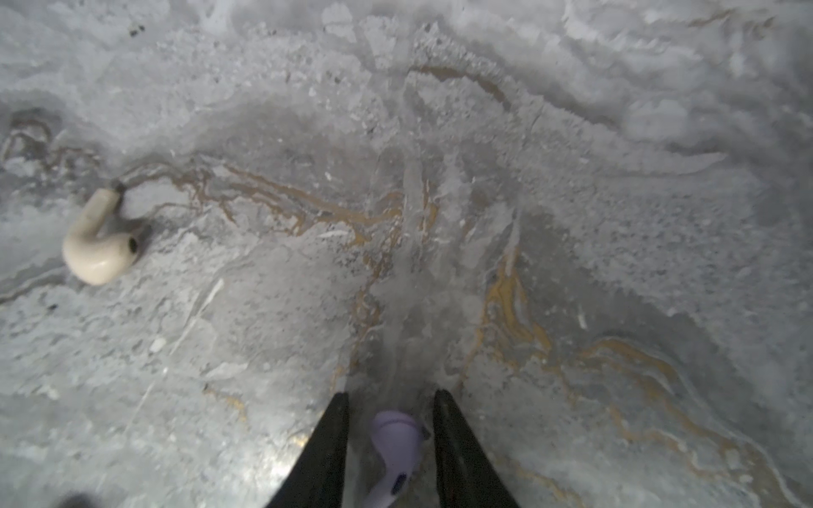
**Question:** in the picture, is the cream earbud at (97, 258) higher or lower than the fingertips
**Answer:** higher

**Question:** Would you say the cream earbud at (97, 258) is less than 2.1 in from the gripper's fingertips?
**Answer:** no

